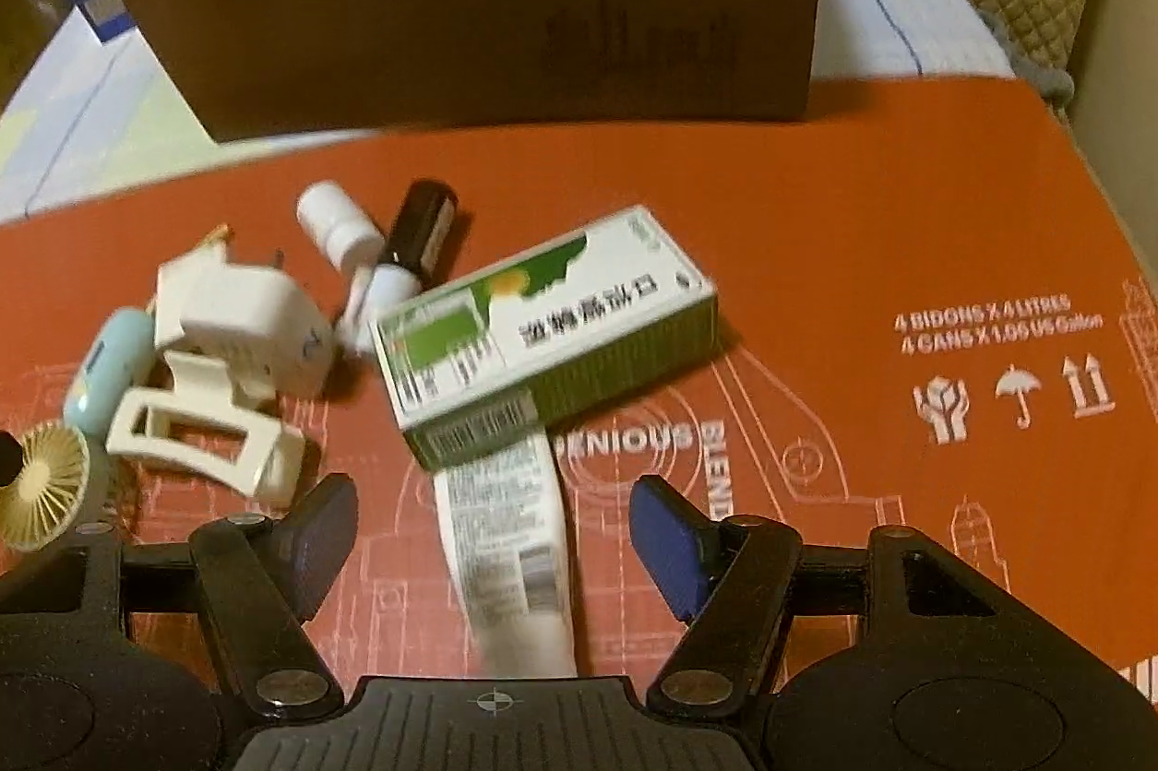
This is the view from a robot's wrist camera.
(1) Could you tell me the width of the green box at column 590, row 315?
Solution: approximately 6.2 centimetres
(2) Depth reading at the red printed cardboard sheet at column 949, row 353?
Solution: approximately 22.7 centimetres
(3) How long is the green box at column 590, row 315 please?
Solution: approximately 11.3 centimetres
